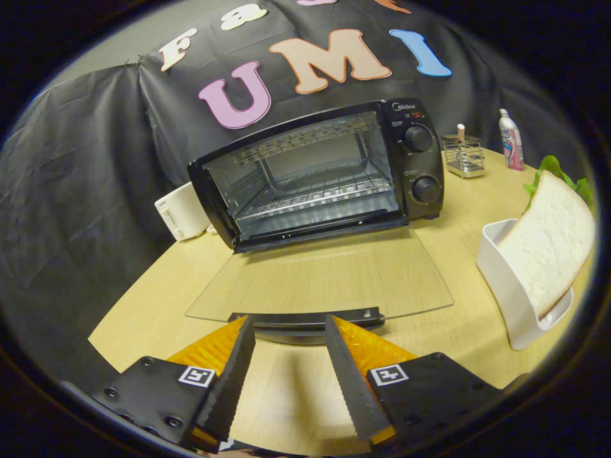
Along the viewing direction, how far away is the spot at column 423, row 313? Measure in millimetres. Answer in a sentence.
In this image, the depth of the spot at column 423, row 313 is roughly 155 mm.
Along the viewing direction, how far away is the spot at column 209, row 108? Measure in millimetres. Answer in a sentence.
In camera coordinates, the spot at column 209, row 108 has a depth of 656 mm.
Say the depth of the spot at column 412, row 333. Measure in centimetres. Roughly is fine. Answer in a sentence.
From the lens, the spot at column 412, row 333 is about 14 cm away.
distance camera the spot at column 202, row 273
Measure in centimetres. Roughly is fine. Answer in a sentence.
The spot at column 202, row 273 sits 35 cm from the camera.
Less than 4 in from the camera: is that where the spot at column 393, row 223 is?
No
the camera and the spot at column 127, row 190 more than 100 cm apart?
No
